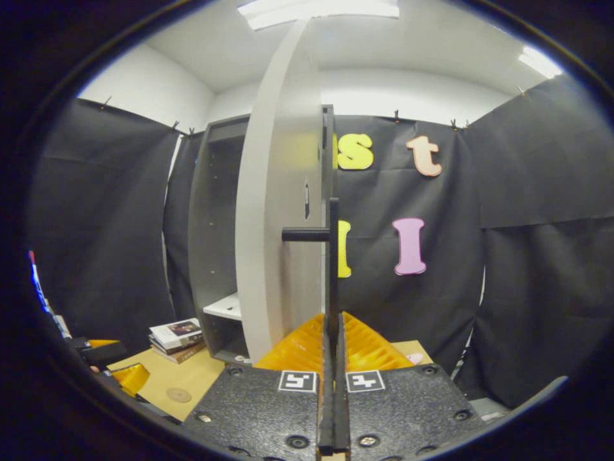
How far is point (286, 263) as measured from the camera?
0.133m

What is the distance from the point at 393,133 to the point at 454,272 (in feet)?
2.892

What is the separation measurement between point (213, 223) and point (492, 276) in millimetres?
1180

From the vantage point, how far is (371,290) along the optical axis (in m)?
0.863

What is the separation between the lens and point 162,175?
0.844 meters

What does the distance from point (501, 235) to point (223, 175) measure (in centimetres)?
116.4

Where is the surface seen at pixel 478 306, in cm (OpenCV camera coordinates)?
(86.5, 44.4, 70.3)

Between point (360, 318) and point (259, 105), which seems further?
point (360, 318)

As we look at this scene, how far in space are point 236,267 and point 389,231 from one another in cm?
88.3

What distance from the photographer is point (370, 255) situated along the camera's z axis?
882mm

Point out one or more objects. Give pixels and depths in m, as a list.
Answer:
- dark handle (305, 234): 0.122 m

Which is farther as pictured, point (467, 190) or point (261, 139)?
point (467, 190)

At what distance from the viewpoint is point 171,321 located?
811mm

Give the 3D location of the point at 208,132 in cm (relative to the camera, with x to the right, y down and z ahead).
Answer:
(-30.1, -32.4, 48.9)

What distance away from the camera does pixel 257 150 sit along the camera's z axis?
96 mm

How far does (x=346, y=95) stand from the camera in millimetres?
1029

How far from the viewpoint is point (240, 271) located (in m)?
0.093
